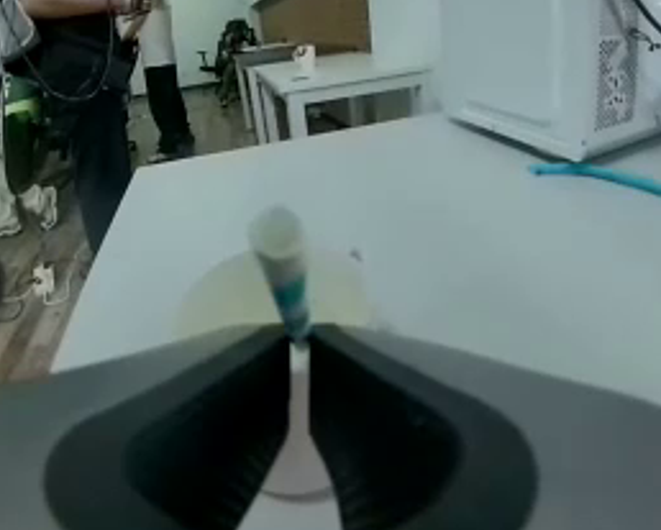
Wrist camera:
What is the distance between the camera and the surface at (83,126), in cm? Roughly 99.3 centimeters.
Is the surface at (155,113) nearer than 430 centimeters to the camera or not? yes
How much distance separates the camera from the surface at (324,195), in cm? Depth: 44.2 centimeters.
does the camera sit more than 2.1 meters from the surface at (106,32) no
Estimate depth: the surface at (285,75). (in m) Estimated at 1.320 meters.
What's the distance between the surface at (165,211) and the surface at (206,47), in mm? It comes to 5040 millimeters.
